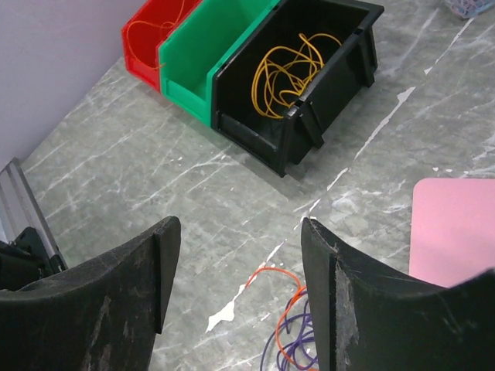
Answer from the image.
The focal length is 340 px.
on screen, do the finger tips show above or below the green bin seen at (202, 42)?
Below.
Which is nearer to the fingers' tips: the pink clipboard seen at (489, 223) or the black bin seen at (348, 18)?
The pink clipboard.
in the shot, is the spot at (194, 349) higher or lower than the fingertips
Lower.
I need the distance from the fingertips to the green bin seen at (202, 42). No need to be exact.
39 centimetres.
